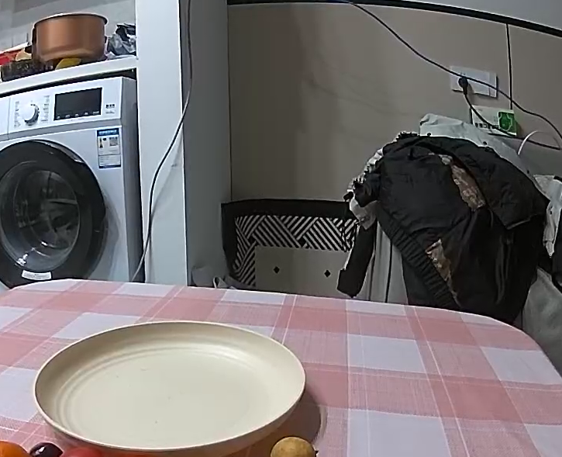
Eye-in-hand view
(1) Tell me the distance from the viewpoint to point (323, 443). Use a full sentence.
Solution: In this image, the depth of point (323, 443) is roughly 29 centimeters.
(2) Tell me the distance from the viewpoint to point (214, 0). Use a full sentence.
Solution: In camera coordinates, point (214, 0) has a depth of 149 centimeters.
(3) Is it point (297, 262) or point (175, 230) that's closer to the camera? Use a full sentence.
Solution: Comparing point (297, 262) and point (175, 230), the smaller distance from the camera belongs to point (175, 230).
